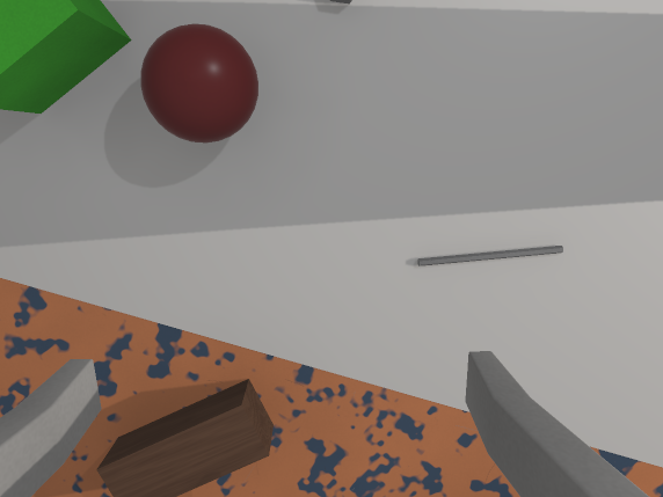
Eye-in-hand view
Q: Any idea how far the block at (187, 448) is from the surface at (350, 340), in inches?
A: 3.1 in
Q: The surface at (140, 304) closer than the ball at (199, 82)?
A: No
Q: distance from camera to the block at (187, 448), in inches?
A: 8.1 in
Q: How far does the ball at (199, 82) sit from the surface at (231, 249), in inches?
A: 2.9 in
